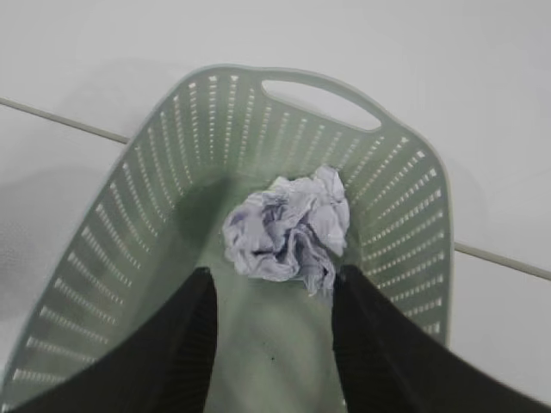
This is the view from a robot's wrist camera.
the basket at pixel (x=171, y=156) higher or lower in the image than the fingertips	higher
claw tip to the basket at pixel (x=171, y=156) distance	5.4 in
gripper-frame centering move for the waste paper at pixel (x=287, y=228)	0.4 in right, 1.7 in down
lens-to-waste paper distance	9.3 in
